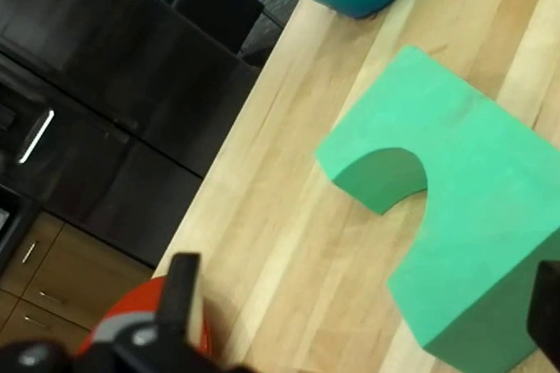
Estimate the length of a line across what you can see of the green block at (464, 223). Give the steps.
Actual size: about 7.6 cm
Opposite edges: (395, 303), (541, 136)
Size in the image = sqrt((541 - 395)^2 + (303 - 136)^2) = 222 px
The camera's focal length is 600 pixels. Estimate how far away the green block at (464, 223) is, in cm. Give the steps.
Distance from the camera = focal length * actual size / size in the image = 600 * 7.6 / 222 = 20.5 cm
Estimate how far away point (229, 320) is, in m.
0.389
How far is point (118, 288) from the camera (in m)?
2.096
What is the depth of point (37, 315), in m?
1.994
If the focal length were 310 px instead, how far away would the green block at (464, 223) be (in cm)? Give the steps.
Distance from the camera = focal length * actual size / size in the image = 310 * 7.6 / 222 = 10.6 cm
